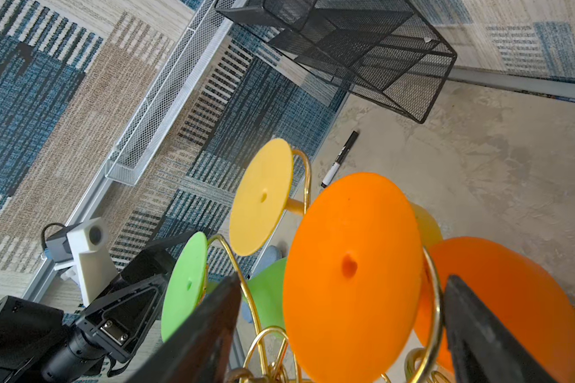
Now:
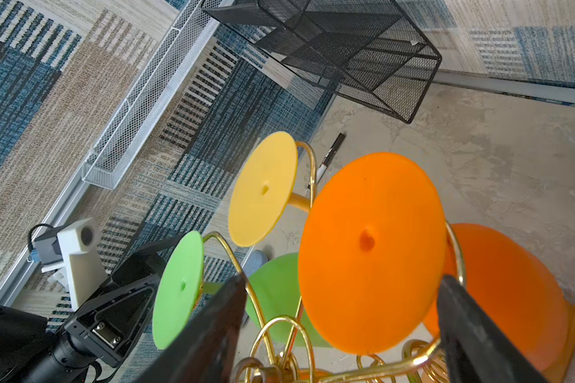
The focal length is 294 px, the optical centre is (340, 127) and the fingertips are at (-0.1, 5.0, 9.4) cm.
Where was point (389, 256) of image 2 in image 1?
[369, 284]
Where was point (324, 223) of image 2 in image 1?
[309, 244]
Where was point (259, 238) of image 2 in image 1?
[257, 247]
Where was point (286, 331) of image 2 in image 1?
[279, 342]
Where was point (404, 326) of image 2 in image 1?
[380, 360]
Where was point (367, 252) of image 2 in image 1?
[348, 277]
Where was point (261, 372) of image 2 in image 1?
out of view
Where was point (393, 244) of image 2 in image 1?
[373, 272]
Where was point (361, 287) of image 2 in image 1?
[345, 313]
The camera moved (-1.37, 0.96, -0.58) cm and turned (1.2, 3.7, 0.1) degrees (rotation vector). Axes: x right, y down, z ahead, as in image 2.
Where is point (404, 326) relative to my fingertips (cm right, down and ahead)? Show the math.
In image 1: (380, 360)
Lens distortion: small
With the camera's turn undone = (380, 360) rotated by (-1.2, -3.7, -0.1) degrees = (362, 369)
Shift in y = 369 − 326 = 43 px
Pixels from centre = 369 − 127 = 242 px
Depth = (focal length × move down − pixels from centre × move ahead) / shift = (294 × 0.96 − 242 × (-0.58)) / 43 = (282.24 − (-140.36)) / 43 = 422.6 / 43 = 9.8 cm
Right of the camera ≈ 2.1 cm
Down from the camera ≈ 6.2 cm
From the fingertips = (right, down, depth) − fingertips = (2.1, 6.2, 9.8) − (-0.1, 5.0, 9.4) = (2.2, 1.2, 0.4) cm
If I closed now, would that point be between the fingertips? maybe
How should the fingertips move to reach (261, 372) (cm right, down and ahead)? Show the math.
In image 1: out of view, so can't triangulate
Depth by eye ≈ 15.2 cm
Right of the camera ≈ -4.1 cm
Down from the camera ≈ 11.9 cm
From the fingertips = (right, down, depth) − fingertips = (-4.1, 11.9, 15.2) − (-0.1, 5.0, 9.4) = (-4.0, 6.9, 5.8) cm
If I closed now, would that point be between the fingertips? no
